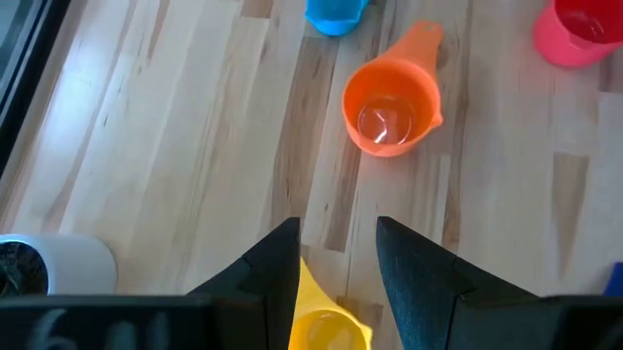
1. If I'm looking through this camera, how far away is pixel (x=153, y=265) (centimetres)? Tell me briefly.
32.5 cm from the camera.
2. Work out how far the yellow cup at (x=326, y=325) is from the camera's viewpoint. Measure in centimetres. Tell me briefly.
Around 28.2 cm.
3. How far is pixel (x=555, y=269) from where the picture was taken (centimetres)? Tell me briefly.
It's roughly 28.2 cm from the lens.
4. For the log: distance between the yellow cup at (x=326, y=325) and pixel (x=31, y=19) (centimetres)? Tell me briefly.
About 50.6 cm, straight-line.
